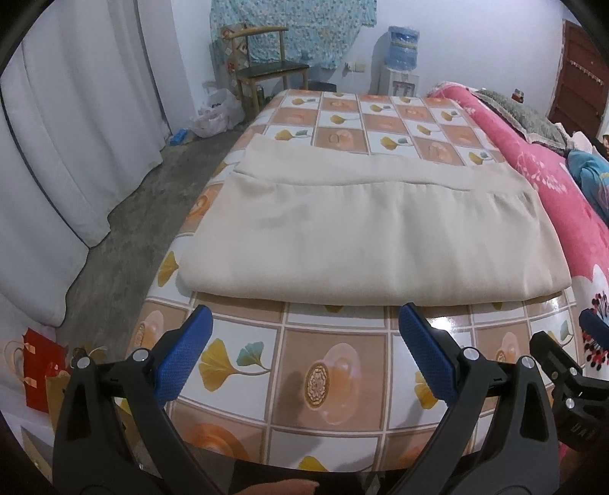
Operator: Say which is nearer to the lens: the spot at (303, 230) or the spot at (291, 189).
Robot: spot at (303, 230)
Operator: Tell me which of the spot at (353, 283) and the spot at (482, 154) is more distant from the lens.
Robot: spot at (482, 154)
Operator: Now determine: the spot at (404, 308) or the spot at (345, 339), which is farther from the camera?
Robot: spot at (345, 339)
Operator: What depth would a depth sensor at the camera report for the spot at (302, 362), in m? Number only.
Robot: 0.186
Operator: Next, the distance between the spot at (404, 308) and the spot at (291, 189). Give it in m. Number only.
Robot: 0.201
Operator: Please compute the straight-line distance between the spot at (345, 339) and the spot at (353, 283). Give it in m. Number only.
Robot: 0.053
Operator: How long would a straight line from the spot at (303, 230) to the spot at (302, 362) be, in m? Number only.
Robot: 0.124
